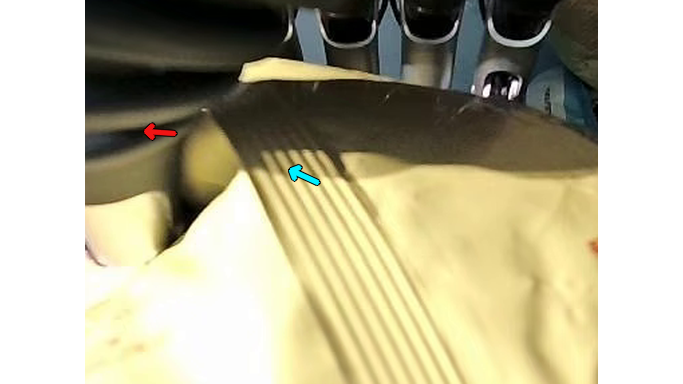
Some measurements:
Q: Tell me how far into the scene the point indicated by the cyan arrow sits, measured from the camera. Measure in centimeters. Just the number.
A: 7.5
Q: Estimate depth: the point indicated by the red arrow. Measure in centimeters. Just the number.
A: 6.3
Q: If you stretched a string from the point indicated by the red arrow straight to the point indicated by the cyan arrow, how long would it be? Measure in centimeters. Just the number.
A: 2.3
